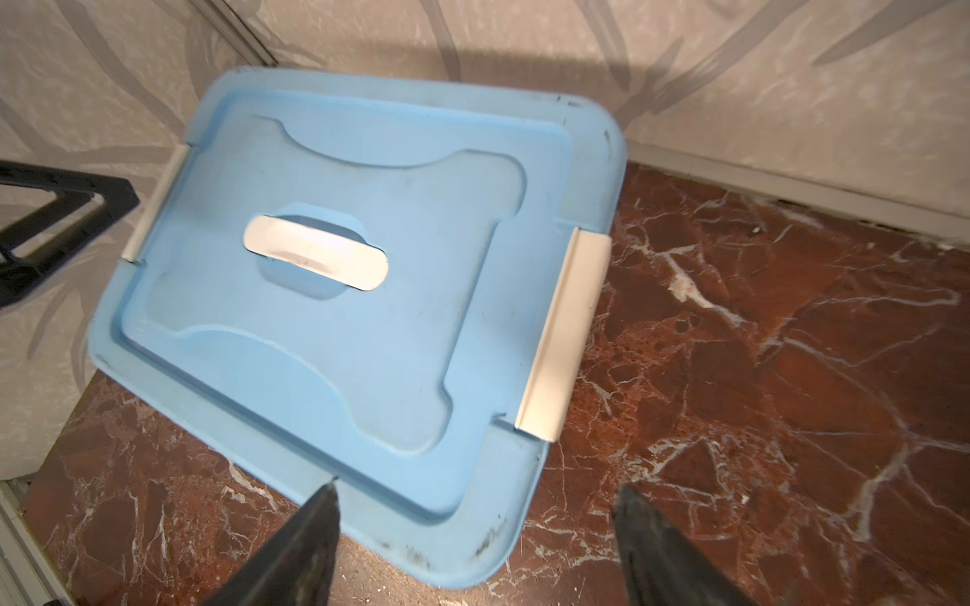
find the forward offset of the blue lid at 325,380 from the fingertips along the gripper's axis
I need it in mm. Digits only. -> 92
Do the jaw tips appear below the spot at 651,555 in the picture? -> no
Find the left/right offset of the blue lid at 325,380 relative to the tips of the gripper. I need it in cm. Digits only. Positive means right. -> -8.0
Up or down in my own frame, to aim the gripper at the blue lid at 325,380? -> down
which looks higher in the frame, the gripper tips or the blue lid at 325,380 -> the blue lid at 325,380
